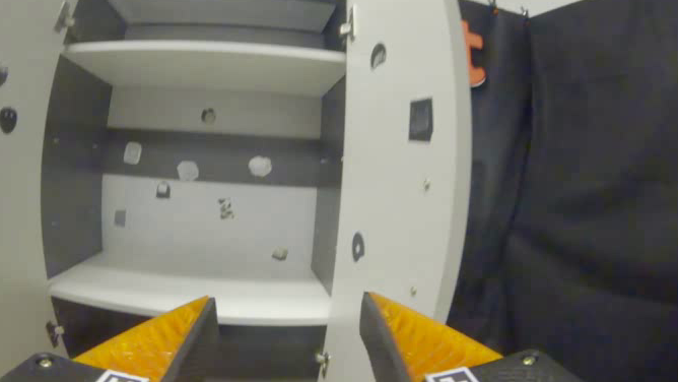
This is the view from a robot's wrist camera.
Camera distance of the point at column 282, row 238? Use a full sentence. In this image, the depth of the point at column 282, row 238 is roughly 73.3 cm.
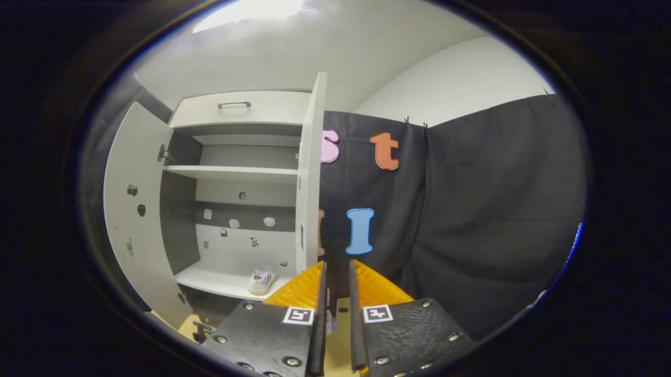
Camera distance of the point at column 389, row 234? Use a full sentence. In this image, the depth of the point at column 389, row 234 is roughly 86.5 cm.
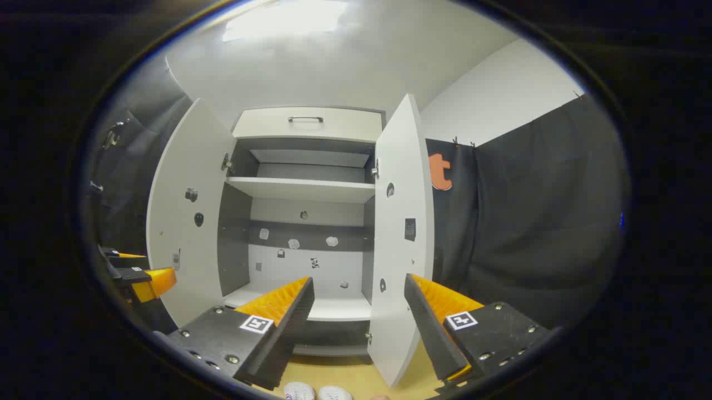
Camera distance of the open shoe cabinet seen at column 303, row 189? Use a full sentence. In this image, the depth of the open shoe cabinet seen at column 303, row 189 is roughly 56.0 cm.
